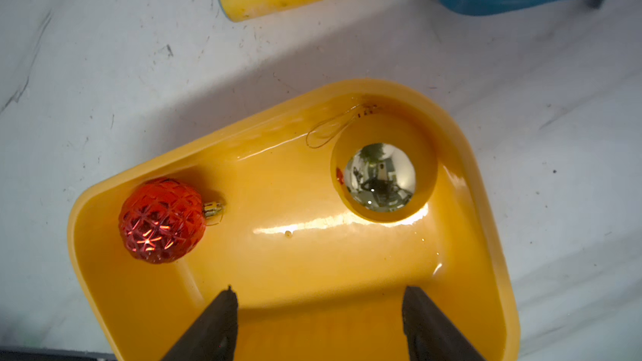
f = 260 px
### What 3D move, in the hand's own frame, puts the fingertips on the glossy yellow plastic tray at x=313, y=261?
left: 0.5 cm / down: 7.2 cm / forward: 8.4 cm

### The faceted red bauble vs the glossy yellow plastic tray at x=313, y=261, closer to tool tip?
the glossy yellow plastic tray

